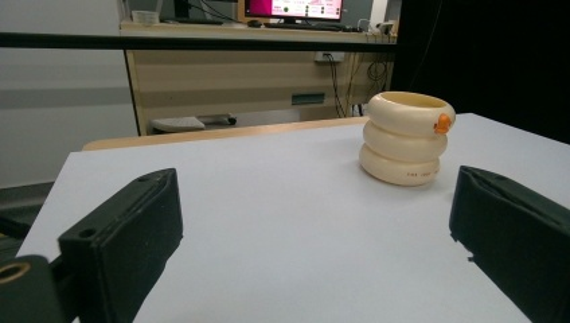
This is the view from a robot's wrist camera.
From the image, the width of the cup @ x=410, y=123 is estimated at 3.9 inches.
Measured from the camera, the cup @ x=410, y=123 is 12.8 inches away.
